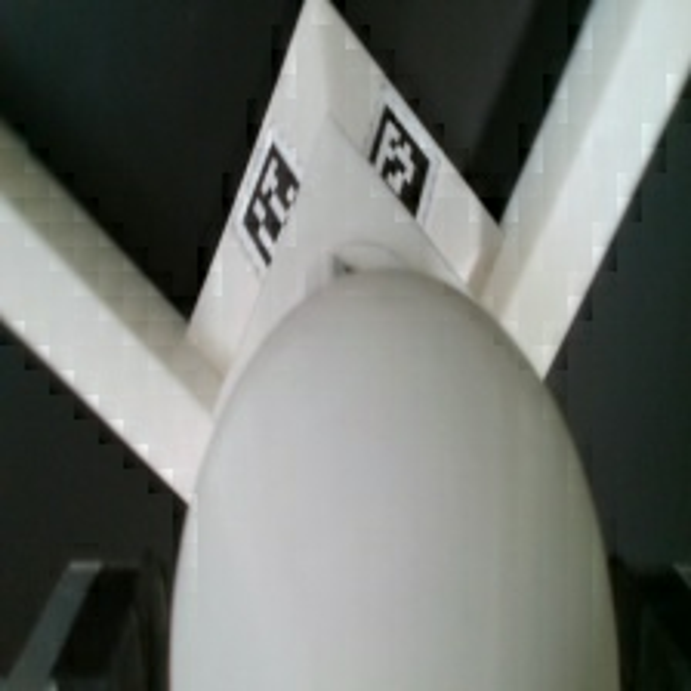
Measured from the camera, point 652,97 is 156 mm away.
The extra depth of point 198,288 over point 94,340 is 34 mm.
The range from the camera to point 26,365 is 189 mm.
The depth of point 328,137 is 121 mm.
The segment joining point 94,340 and point 189,356 has a length of 31 mm.
Taking depth into account, point 26,365 and point 652,97 are 230 mm apart.
